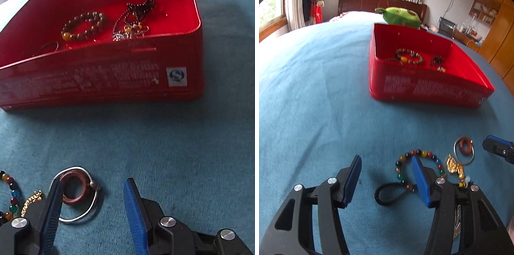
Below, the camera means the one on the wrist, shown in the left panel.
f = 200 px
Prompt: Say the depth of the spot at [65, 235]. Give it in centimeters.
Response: Depth: 13.8 cm.

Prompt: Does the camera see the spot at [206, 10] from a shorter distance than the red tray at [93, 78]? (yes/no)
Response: No

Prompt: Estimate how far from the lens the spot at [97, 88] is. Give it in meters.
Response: Maybe 0.172 m.

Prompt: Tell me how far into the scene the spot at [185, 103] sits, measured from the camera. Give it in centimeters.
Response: Roughly 17.0 cm.

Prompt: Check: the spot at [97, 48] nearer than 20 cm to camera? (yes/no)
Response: Yes

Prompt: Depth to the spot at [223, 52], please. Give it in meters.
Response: That's 0.187 m.

